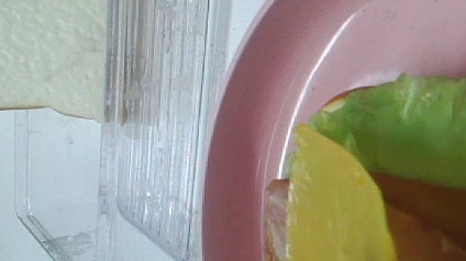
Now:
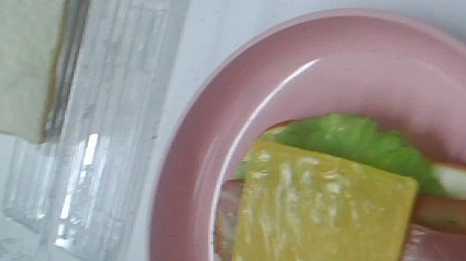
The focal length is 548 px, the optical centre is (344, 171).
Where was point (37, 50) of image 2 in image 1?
[94, 21]
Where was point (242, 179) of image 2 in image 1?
[293, 180]
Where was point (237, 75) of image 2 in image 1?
[282, 28]
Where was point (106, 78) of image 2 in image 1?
[166, 46]
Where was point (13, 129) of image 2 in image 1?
[83, 115]
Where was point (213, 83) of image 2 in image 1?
[252, 44]
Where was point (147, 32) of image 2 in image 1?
out of view
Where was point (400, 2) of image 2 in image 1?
out of view
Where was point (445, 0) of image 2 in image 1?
out of view
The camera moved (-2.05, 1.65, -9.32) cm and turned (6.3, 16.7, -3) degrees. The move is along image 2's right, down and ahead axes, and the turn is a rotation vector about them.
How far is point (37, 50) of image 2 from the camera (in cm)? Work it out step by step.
Match in image 1: (94, 21)
Lens distortion: small
Without the rotation = (94, 21) rotated by (-6.3, -16.7, 3) degrees = (-115, 41)
Shift in x = -115 − 37 = -152 px
Pixels from centre = -115 − 344 = -459 px
Depth = (focal length × move right − pixels from centre × move ahead) / shift = (548 × (-2.05) − (-459) × (-9.32)) / (-152) = (-1123.4 − 4277.88) / (-152) = -5401.28 / (-152) = 35.5 cm
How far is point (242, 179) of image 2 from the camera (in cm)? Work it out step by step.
Match in image 1: (293, 180)
Lens distortion: small
Without the rotation = (293, 180) rotated by (-6.3, -16.7, 3) degrees = (119, 237)
Shift in x = 119 − 242 = -123 px
Pixels from centre = 119 − 344 = -225 px
Depth = (focal length × move right − pixels from centre × move ahead) / shift = (548 × (-2.05) − (-225) × (-9.32)) / (-123) = (-1123.4 − 2097) / (-123) = -3220.4 / (-123) = 26.2 cm
